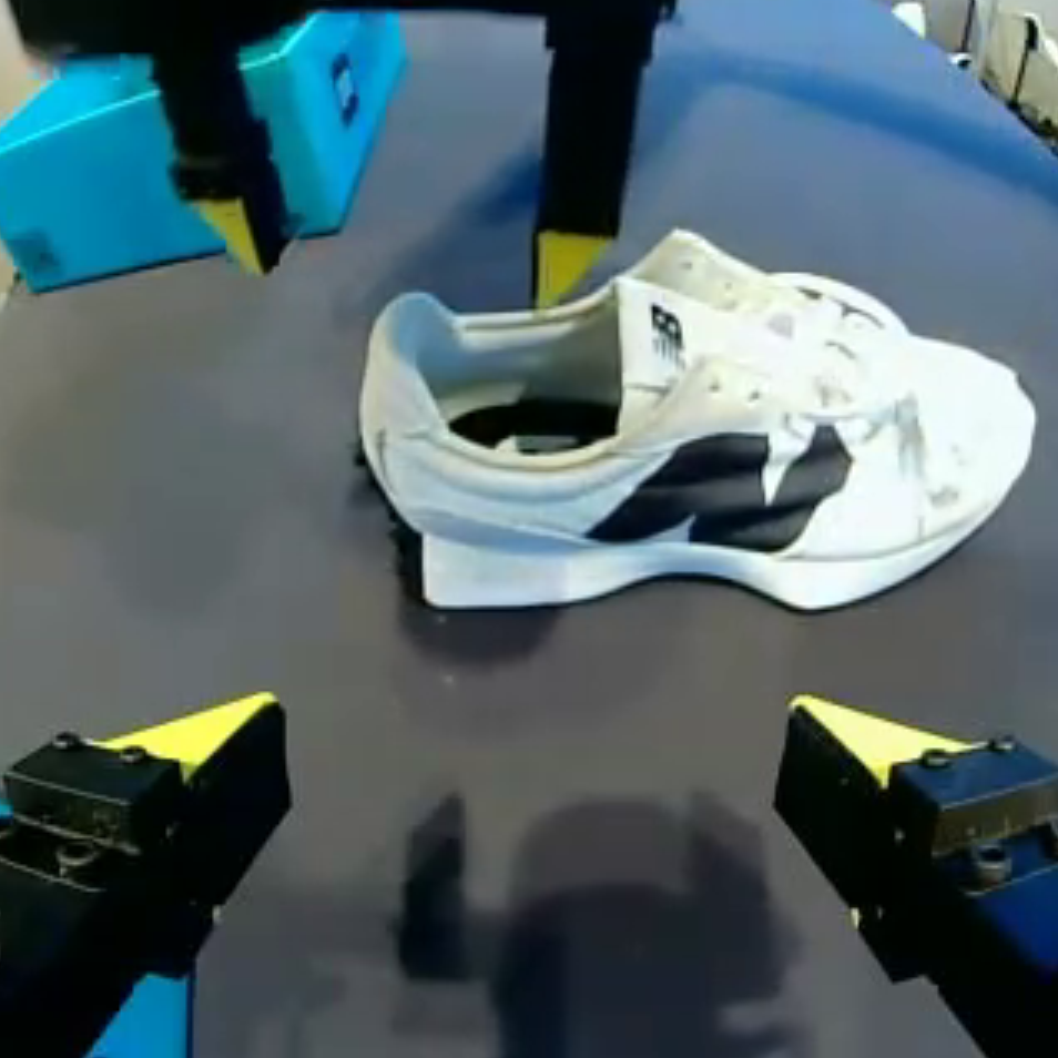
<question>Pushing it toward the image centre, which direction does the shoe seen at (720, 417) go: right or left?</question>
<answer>left</answer>
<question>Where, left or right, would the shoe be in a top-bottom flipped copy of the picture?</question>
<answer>right</answer>
